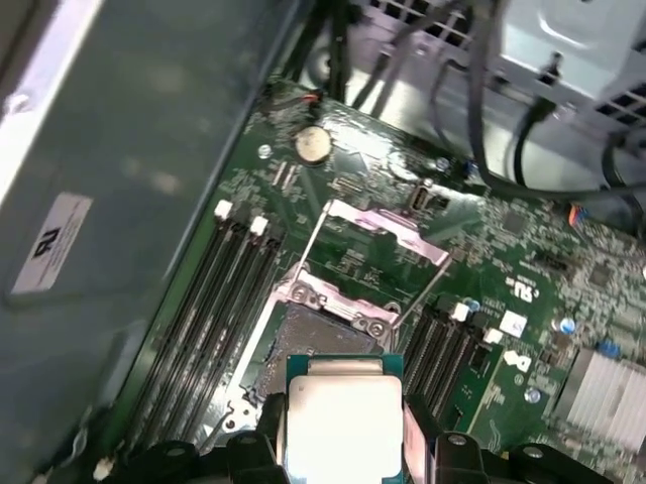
what is distance of the cpu at (338, 428) to the camera Answer: 150 millimeters
What distance is the socket at (317, 338) from the camera at? Answer: 221 millimeters
how far apart the socket at (317, 338) and the surface at (478, 56) Answer: 156 millimeters
Quick one: depth of the surface at (478, 56)? Answer: 161 millimeters
